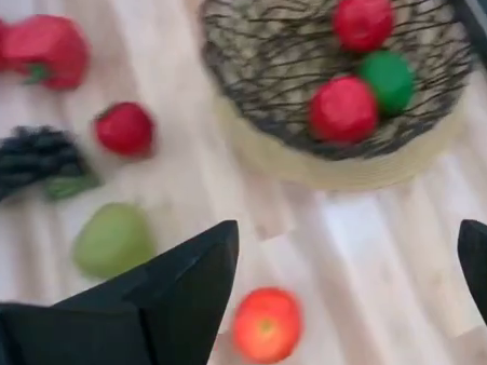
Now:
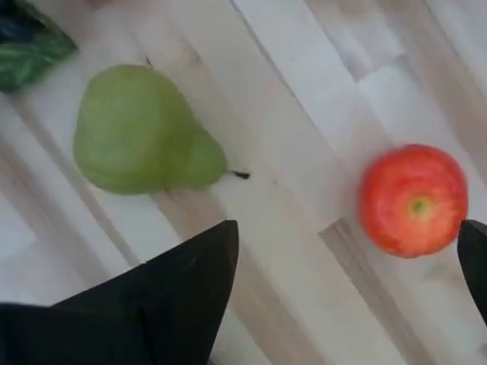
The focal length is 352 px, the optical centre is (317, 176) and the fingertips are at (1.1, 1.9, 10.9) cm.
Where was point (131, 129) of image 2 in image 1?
[112, 239]
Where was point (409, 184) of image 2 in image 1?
[264, 311]
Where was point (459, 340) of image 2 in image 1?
out of view
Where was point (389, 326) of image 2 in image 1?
out of view
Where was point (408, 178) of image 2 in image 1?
[264, 307]
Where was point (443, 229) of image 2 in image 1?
[280, 347]
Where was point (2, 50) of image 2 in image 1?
[60, 179]
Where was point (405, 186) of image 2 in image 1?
[261, 311]
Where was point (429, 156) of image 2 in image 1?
[282, 296]
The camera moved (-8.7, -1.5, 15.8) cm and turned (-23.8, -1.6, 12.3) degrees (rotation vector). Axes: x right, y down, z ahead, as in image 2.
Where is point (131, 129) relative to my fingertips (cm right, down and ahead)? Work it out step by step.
In image 1: (112, 239)
Lens distortion: small
With the camera's turn undone = (112, 239) rotated by (23.8, 1.6, -12.3) degrees = (129, 133)
Parallax in y = 133 − 129 = 4 px, too small to triangulate
Depth ≈ 20.1 cm
Right of the camera ≈ -10.8 cm
Down from the camera ≈ -2.7 cm
Offset = (right, down, depth) − fingertips = (-10.8, -2.7, 20.1) − (1.1, 1.9, 10.9) = (-11.9, -4.6, 9.2) cm
Between the fingers? no
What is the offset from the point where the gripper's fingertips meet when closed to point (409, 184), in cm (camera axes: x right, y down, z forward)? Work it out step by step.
In image 1: (264, 311)
Lens distortion: small
With the camera's turn undone = (264, 311) rotated by (23.8, 1.6, -12.3) degrees = (290, 166)
Parallax in x = 290 − 409 = -119 px
Pixels from centre = 290 − 317 = -27 px
Depth = (focal length × move right − pixels from centre × move ahead) ÷ parallax = (352 × (-8.7) − (-27) × 15.8) ÷ (-119) = (-3062.4 − (-426.6)) ÷ (-119) = -2635.8 ÷ (-119) = 22.1 cm
Right of the camera = (x − centre x) × depth ÷ focal length = (409 − 317) × 22.1 ÷ 352 = 5.8 cm
Down from the camera = (y − centre y) × depth ÷ focal length = (184 − 176) × 22.1 ÷ 352 = 0.5 cm
Offset = (right, down, depth) − fingertips = (5.8, 0.5, 22.1) − (1.1, 1.9, 10.9) = (4.7, -1.4, 11.2) cm
Between the fingers? no
